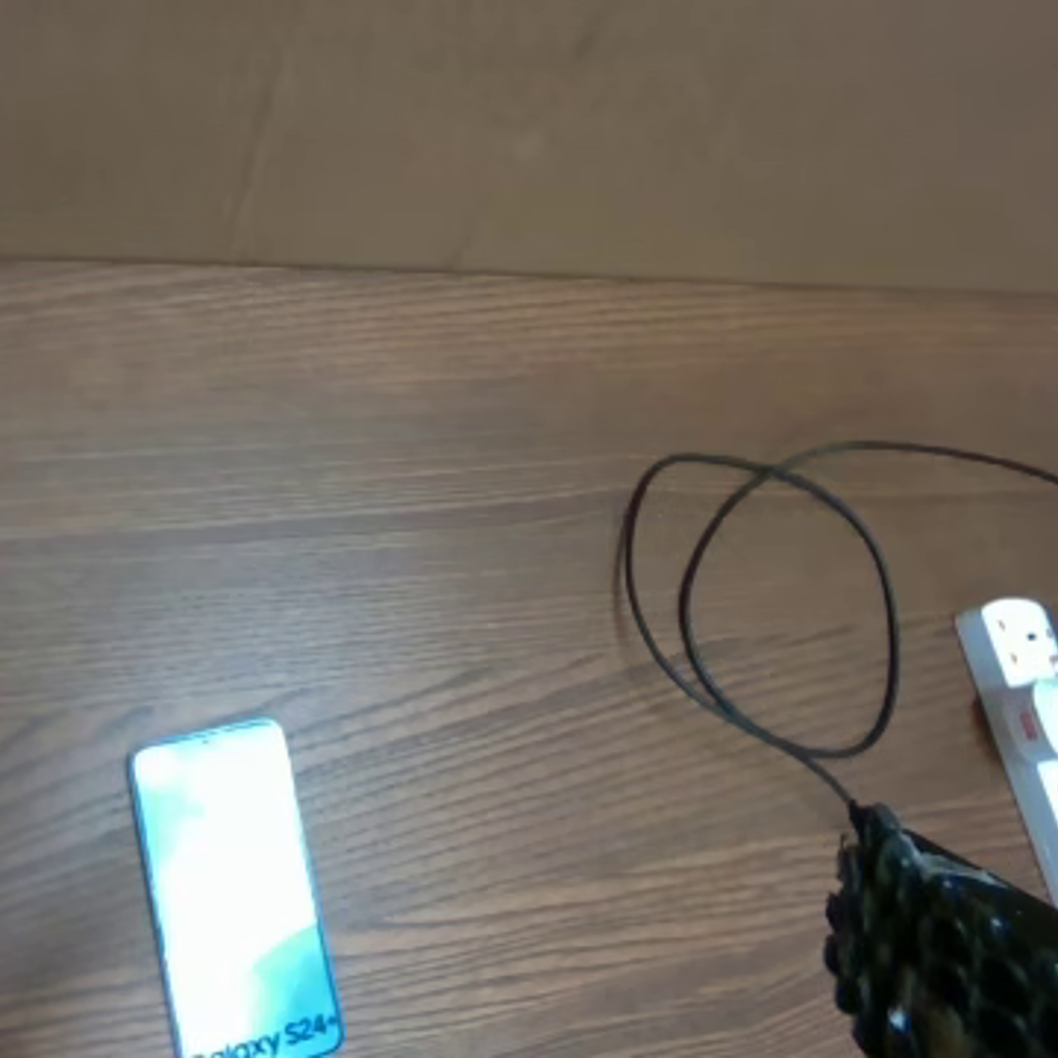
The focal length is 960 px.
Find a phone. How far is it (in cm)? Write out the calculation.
Pixel: (254, 1000)
Opposite edges: (154, 911), (313, 882)
Size in pixels = √((313 − 154)² + (911 − 882)²) = 162 px
Real size ≈ 7.5 cm
Depth = focal length × real size / size in pixels = 960 × 7.5 / 162 = 44.4 cm
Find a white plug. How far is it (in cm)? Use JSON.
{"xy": [1044, 703], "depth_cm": 59.1}
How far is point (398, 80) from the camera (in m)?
0.461
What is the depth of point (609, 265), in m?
0.649
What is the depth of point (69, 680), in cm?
46.9
